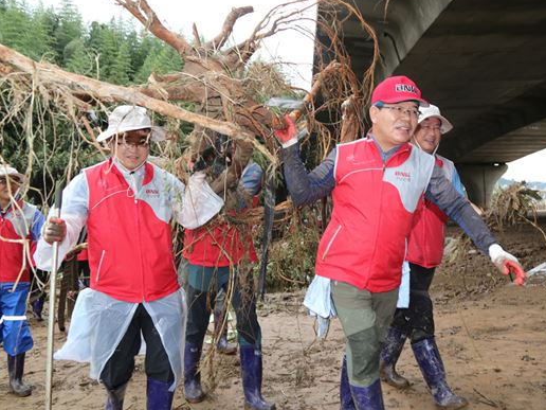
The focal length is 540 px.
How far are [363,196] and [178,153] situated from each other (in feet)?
4.27

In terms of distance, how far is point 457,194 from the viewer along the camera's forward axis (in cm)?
329

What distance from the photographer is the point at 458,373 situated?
15.1 ft

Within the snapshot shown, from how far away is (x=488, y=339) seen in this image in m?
5.53

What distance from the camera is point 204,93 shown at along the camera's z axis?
342 cm

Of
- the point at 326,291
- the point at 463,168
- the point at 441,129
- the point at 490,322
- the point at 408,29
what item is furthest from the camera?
the point at 463,168

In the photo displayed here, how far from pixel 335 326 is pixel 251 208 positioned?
3316mm

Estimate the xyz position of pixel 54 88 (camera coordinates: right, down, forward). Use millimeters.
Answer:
(-1083, -577, 2666)

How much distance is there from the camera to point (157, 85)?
316 centimetres

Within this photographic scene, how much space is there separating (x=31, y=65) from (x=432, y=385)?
3.25 meters

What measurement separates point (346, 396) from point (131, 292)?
156 cm

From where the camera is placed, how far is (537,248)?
10628mm

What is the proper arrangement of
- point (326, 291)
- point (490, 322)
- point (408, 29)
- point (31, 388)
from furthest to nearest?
point (408, 29) > point (490, 322) > point (31, 388) > point (326, 291)

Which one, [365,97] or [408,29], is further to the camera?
[408,29]

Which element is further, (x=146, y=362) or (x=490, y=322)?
(x=490, y=322)

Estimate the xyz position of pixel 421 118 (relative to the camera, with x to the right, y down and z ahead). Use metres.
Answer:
(1.11, -0.65, 4.04)

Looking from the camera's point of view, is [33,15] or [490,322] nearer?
[490,322]

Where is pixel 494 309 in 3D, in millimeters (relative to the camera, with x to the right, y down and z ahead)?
(2783, 1314, 6823)

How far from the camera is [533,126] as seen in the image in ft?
59.9

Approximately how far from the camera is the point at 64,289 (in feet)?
24.7

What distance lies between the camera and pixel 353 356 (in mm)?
2959

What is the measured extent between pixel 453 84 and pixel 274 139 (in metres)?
9.83

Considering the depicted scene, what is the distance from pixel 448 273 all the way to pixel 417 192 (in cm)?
717
